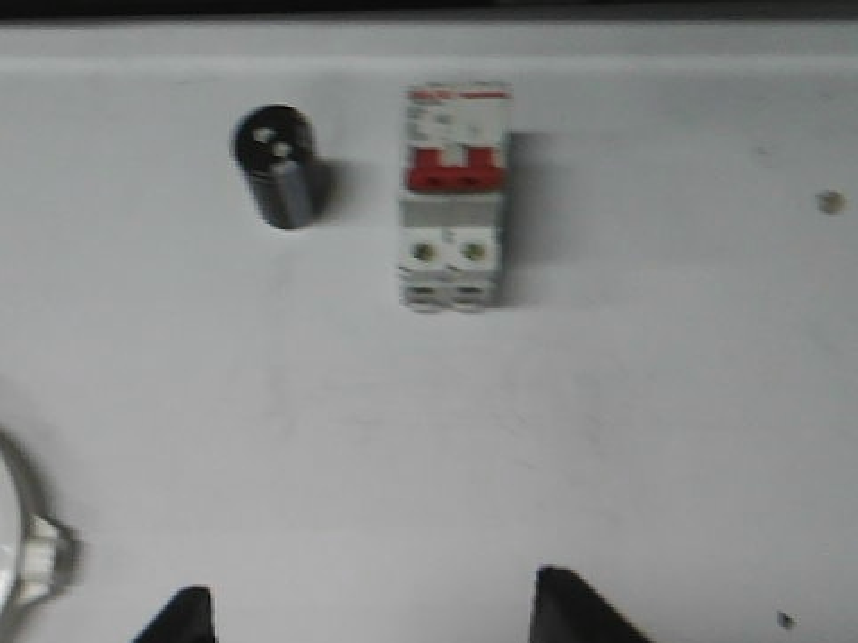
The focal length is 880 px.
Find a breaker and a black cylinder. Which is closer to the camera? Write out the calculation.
Breaker: at (452, 194), depth ~ 29.2 cm
Black cylinder: at (285, 176), depth ~ 32.4 cm
Compare the depths: 29.2 < 32.4
Closer: breaker
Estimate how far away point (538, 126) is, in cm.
36.9
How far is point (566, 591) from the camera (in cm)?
10.6
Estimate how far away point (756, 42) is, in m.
0.371
